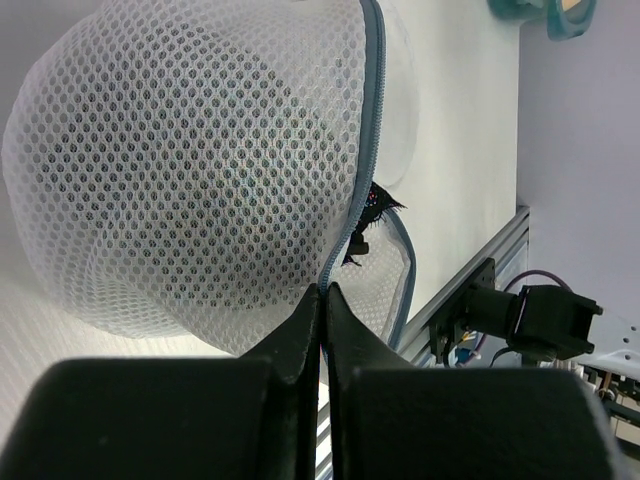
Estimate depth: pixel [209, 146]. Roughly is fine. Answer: 12 cm
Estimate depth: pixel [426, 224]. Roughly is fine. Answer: 45 cm
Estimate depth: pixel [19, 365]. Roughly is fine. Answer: 17 cm
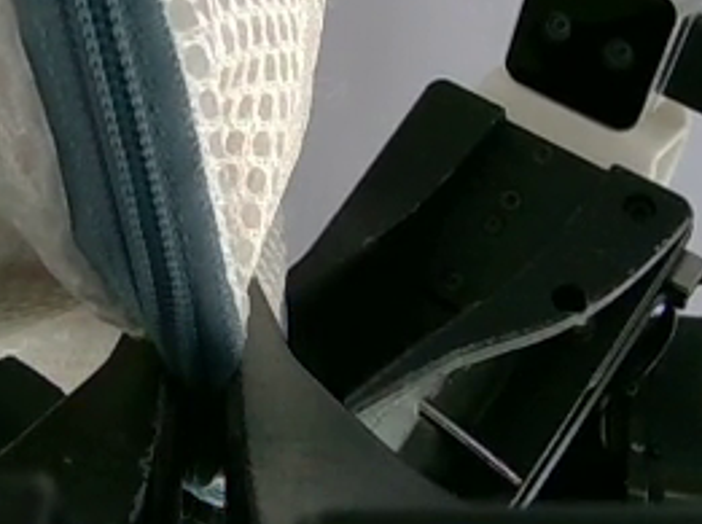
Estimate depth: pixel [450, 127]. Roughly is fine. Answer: 27 cm
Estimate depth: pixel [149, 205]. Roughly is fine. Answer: 10 cm
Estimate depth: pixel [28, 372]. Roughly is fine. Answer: 45 cm
